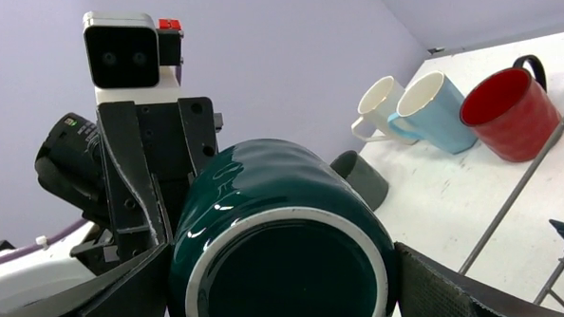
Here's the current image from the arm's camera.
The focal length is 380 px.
<question>To stop the dark teal cup at (283, 277) from being pushed sideways into the light blue cup at (426, 114), which side of the dark teal cup at (283, 277) should a stopper go on, right or left, as the camera sees it?</question>
<answer>right</answer>
<question>If arms enter from the left and right edges of the photo and the nearer arm always does the grasp, should the right arm take the red cup at (509, 111)?</question>
<answer>yes</answer>
<question>If the gripper moved sideways into the light blue cup at (426, 114), which side of the gripper, left or right, would lead into the contact, as the camera sees it?</question>
<answer>right</answer>
<question>Which would a tape measure from the camera show a bigger reading for, the light blue cup at (426, 114) or the dark teal cup at (283, 277)?</question>
<answer>the light blue cup</answer>
<question>Towing the light blue cup at (426, 114) and the dark teal cup at (283, 277) away from the lens together, is the dark teal cup at (283, 277) the trailing one?</question>
<answer>yes</answer>
<question>If the dark teal cup at (283, 277) were packed so it is in the same image column as the red cup at (509, 111), would that mean pushing it left?</question>
<answer>no</answer>
